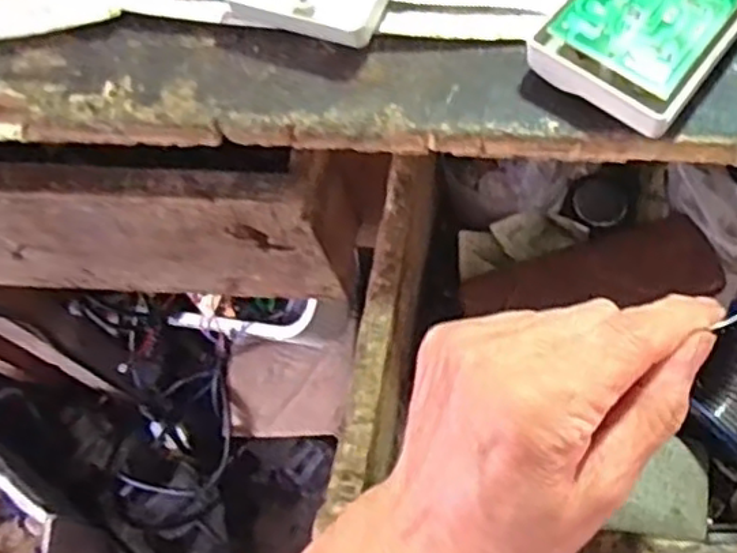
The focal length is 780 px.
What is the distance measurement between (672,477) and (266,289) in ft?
0.846

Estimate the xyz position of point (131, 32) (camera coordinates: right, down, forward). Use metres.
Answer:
(-0.101, -0.107, 0.343)

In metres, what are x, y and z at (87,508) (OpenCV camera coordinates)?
(-0.333, 0.275, 1.057)

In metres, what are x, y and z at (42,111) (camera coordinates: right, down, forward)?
(-0.132, -0.070, 0.336)

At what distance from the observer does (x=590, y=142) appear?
29.5cm

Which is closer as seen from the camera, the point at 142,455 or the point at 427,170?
the point at 427,170

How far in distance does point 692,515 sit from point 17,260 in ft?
1.280

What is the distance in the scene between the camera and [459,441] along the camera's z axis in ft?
0.871

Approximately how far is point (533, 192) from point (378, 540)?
208 millimetres

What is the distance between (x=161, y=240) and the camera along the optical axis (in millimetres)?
447

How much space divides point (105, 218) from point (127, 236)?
0.025 meters

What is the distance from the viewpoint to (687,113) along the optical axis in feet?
0.943

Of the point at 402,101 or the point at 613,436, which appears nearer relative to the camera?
the point at 613,436

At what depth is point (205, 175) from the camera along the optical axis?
400 mm

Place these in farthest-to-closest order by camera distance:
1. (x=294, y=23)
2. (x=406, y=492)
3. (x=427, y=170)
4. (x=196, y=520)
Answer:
(x=196, y=520), (x=427, y=170), (x=294, y=23), (x=406, y=492)

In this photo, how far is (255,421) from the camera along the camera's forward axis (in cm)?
94.3

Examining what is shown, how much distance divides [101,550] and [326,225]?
734 mm

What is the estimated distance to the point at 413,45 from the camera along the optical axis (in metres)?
0.324

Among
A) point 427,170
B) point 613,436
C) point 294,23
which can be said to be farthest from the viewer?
point 427,170

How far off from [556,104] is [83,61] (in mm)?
201

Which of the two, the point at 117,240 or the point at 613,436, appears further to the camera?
the point at 117,240

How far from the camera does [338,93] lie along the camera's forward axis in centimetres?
32.2

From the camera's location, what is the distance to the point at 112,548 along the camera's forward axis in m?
1.041
